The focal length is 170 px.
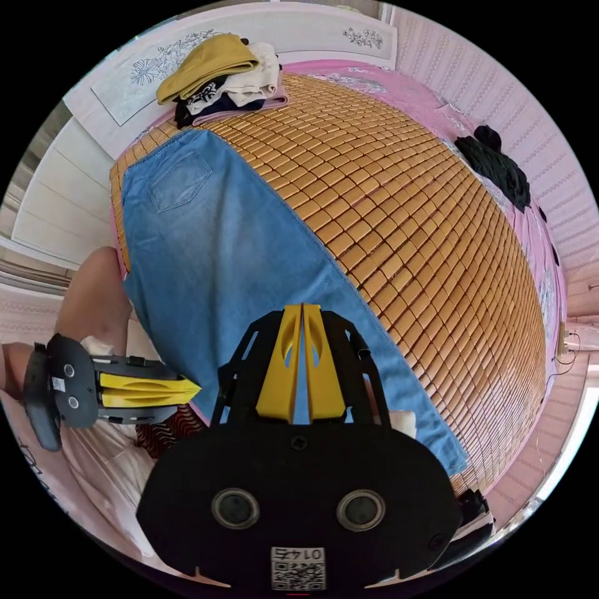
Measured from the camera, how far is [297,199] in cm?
23.7

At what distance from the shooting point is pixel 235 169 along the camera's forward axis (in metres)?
0.218

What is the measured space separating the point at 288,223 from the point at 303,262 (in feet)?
0.197

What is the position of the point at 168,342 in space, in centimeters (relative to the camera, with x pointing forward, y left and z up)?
(20.4, 18.6, -5.4)

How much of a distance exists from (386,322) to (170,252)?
328mm

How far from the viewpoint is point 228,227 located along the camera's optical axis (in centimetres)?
21.4

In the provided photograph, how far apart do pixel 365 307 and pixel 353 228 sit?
118mm

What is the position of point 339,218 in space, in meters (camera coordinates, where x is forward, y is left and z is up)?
(0.237, -0.059, 0.127)

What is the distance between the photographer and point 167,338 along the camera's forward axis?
0.669ft

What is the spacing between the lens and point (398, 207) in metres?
0.240

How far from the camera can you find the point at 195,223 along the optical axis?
0.213m

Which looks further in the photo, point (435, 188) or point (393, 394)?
point (435, 188)

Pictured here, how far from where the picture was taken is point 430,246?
0.233 metres

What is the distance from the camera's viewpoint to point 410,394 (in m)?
0.202

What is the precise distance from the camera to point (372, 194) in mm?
241

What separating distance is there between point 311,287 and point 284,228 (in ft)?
0.284

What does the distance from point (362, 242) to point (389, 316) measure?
111 millimetres

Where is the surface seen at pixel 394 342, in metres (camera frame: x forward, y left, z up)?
(0.207, -0.123, -0.050)

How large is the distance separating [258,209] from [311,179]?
4.26 inches

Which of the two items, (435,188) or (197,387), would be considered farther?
(435,188)
